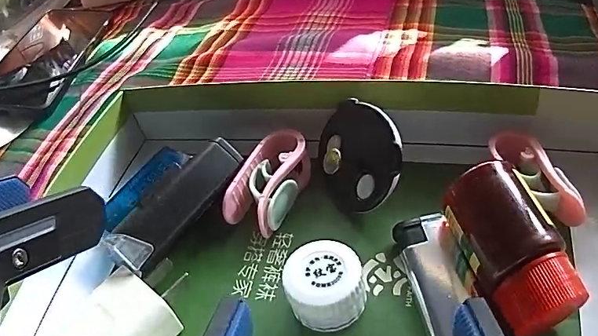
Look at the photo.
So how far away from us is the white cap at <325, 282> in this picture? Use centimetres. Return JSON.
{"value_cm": 15.3}
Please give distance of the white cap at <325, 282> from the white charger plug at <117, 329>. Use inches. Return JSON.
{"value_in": 2.9}
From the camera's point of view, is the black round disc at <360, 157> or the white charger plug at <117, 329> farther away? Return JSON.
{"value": "black round disc"}
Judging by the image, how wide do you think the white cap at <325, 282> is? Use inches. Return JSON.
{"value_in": 1.0}
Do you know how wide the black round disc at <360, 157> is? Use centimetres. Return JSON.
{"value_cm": 3.4}
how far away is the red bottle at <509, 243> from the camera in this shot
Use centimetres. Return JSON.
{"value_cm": 14.3}
